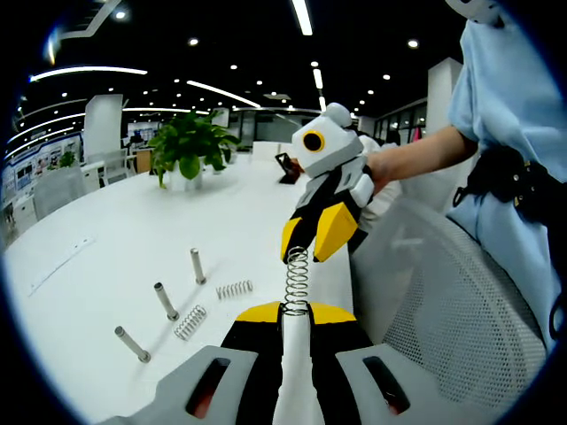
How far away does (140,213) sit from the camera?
42.6cm

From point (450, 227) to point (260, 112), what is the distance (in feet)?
21.135

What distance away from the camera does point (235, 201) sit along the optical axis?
1.915 feet

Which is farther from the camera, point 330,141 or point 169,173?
point 169,173

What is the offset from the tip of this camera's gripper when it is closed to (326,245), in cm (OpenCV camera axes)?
(2.3, -3.6, 2.3)

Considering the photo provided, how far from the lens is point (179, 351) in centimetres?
14.3

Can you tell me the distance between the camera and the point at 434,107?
175.8 centimetres

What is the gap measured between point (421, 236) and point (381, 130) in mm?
6355

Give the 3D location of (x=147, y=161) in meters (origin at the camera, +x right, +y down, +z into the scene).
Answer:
(-3.194, -1.197, 3.156)

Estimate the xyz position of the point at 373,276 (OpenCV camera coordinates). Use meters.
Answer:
(0.133, 0.099, 0.273)

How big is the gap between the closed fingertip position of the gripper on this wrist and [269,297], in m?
0.149

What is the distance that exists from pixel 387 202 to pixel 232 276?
780 millimetres

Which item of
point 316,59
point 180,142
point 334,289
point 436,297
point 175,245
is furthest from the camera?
point 316,59

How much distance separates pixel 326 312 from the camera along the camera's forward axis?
0.298ft

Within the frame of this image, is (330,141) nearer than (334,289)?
Yes

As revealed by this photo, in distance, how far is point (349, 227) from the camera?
0.152m

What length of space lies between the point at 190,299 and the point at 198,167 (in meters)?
0.472

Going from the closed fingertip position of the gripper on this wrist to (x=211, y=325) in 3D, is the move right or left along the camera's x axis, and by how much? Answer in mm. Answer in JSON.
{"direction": "left", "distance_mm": 102}

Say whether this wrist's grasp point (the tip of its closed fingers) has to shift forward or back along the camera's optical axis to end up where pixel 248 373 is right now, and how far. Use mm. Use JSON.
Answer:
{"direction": "back", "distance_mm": 72}

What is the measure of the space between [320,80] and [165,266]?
5.293 m

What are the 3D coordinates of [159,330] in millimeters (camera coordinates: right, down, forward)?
(-164, 143, 157)

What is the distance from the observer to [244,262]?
12.38 inches

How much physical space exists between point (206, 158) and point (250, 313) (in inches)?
25.45

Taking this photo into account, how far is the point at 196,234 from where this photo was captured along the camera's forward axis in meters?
0.379

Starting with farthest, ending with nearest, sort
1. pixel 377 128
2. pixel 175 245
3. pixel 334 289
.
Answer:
pixel 377 128, pixel 175 245, pixel 334 289

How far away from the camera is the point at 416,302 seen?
0.180 m

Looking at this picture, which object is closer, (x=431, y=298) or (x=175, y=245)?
(x=431, y=298)
